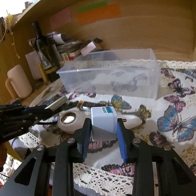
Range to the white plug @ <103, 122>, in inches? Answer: 4.3 in.
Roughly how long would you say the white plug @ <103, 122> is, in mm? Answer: 42 mm.
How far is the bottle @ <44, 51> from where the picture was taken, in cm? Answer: 33.0 cm.
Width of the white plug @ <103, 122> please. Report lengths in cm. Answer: 2.8 cm.
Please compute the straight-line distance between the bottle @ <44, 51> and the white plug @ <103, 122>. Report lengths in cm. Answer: 38.2 cm.
